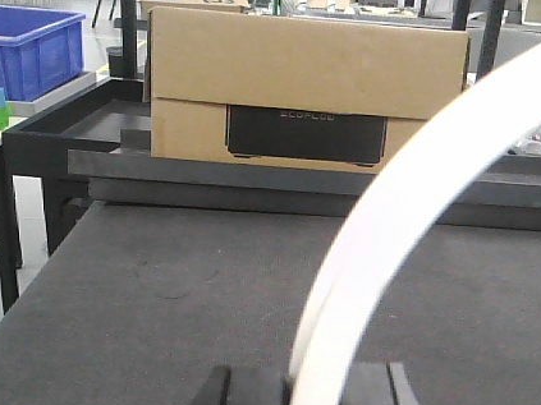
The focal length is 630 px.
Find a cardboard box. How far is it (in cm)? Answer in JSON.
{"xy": [261, 90], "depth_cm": 93.0}
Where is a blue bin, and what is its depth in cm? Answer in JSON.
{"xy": [19, 50], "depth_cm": 144.3}
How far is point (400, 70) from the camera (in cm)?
92.8
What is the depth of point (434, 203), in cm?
9.1
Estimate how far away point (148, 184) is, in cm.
95.8
